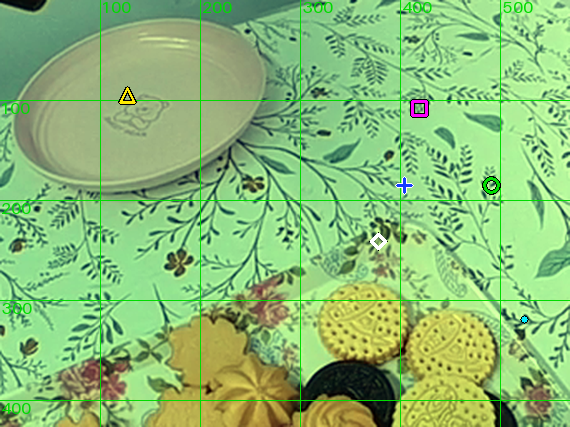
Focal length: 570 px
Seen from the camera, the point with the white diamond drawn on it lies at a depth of 33 cm.
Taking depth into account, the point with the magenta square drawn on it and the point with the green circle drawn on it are 9 cm apart.
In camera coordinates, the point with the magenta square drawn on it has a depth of 42 cm.
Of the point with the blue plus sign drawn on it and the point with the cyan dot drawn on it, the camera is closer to the point with the cyan dot drawn on it.
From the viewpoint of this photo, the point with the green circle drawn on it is 37 cm away.
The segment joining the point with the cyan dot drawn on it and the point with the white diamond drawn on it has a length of 10 cm.
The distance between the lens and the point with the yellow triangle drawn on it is 44 cm.
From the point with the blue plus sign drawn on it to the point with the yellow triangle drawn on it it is 23 cm.
